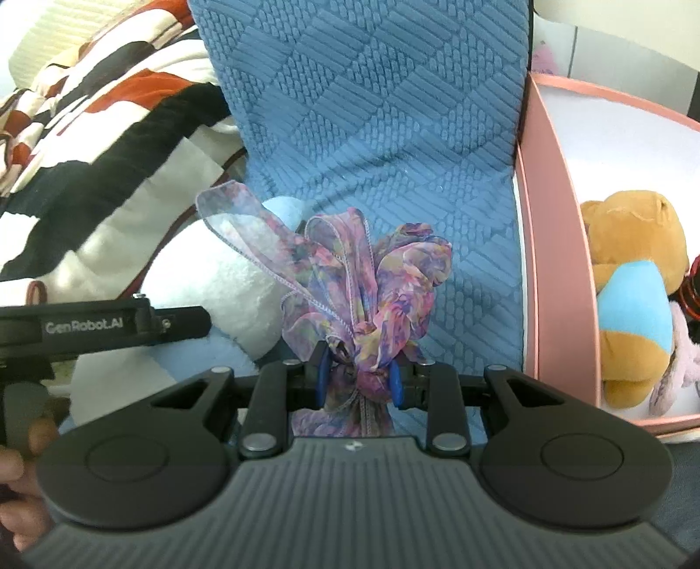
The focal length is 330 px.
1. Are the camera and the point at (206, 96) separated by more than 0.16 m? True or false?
True
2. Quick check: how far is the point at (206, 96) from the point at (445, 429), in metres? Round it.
0.44 m
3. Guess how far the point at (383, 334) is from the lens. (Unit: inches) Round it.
5 in
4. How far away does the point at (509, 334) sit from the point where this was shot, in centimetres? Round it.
25 cm
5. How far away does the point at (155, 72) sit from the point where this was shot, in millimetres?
330 mm
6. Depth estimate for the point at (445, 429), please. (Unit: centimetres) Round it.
6 cm
